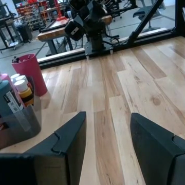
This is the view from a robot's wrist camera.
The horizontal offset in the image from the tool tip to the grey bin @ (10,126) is 0.191 m left.
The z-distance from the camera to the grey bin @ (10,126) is 0.359 m.
